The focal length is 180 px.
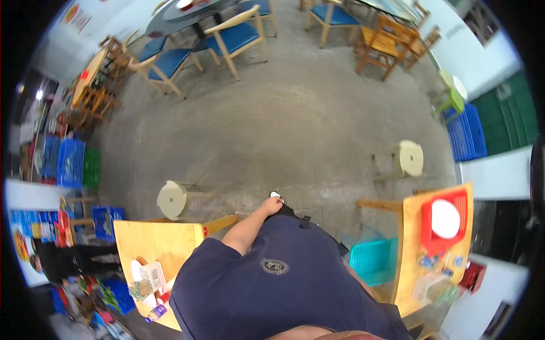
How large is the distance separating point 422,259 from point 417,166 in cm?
71.8

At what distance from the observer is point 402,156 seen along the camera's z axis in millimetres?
999

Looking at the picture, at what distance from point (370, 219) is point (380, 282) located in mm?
593

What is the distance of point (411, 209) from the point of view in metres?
0.666

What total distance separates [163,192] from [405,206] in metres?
1.491

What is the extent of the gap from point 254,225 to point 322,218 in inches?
41.03

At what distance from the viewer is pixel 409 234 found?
0.656m

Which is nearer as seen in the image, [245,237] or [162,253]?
[245,237]

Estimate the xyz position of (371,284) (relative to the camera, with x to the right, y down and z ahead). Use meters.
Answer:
(0.694, 0.778, 0.964)

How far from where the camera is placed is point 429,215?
0.574 meters

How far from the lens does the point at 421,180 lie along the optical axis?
132.9cm

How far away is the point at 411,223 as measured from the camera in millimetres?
659

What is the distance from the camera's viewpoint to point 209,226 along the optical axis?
0.984 m

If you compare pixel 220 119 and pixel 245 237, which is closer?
pixel 245 237

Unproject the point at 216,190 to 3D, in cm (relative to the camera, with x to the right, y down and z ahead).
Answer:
(-53.7, 11.1, 152.3)

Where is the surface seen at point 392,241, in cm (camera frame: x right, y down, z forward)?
(78.4, 42.7, 93.0)

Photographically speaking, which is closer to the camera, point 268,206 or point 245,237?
point 245,237

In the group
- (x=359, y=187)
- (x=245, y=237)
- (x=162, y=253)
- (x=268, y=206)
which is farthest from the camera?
(x=359, y=187)

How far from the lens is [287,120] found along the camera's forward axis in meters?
1.514

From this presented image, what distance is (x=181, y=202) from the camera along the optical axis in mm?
1079

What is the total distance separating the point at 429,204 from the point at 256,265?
0.831 metres

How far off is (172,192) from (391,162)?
75.01 inches

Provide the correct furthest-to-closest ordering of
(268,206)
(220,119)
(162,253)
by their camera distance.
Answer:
(220,119), (162,253), (268,206)
